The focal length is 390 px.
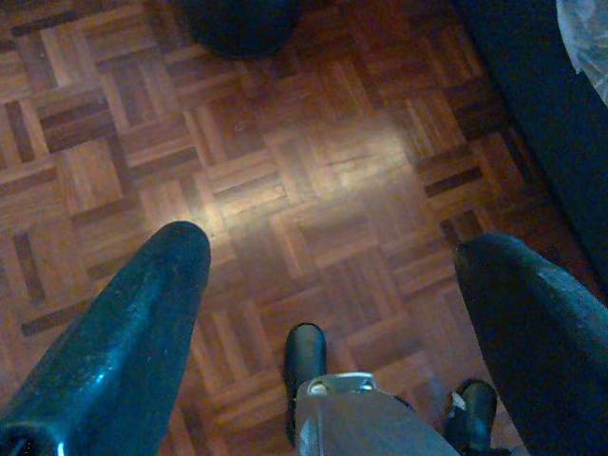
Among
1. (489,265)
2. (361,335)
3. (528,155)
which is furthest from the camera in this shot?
(528,155)

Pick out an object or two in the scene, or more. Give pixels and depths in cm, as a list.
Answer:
- parquet floor (313,180): 69.0 cm

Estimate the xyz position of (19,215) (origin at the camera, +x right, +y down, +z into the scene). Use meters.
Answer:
(-0.486, -0.024, 0.649)

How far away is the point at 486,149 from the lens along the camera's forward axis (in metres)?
0.725

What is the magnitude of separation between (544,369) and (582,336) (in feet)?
0.035

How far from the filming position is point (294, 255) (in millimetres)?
665

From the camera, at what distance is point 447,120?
73.0cm

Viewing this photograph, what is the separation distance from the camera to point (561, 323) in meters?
0.064

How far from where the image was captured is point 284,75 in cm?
72.1

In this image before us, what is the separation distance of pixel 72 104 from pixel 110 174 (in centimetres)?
15.1

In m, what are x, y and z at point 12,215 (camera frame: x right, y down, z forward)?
(-0.497, -0.024, 0.649)

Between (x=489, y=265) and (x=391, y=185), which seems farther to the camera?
(x=391, y=185)

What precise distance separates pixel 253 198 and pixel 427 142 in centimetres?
34.5

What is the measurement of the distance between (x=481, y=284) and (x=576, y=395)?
0.033m

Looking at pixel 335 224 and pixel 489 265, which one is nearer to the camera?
pixel 489 265

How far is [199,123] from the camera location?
2.277ft

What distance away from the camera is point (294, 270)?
661 mm

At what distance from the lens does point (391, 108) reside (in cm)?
72.5
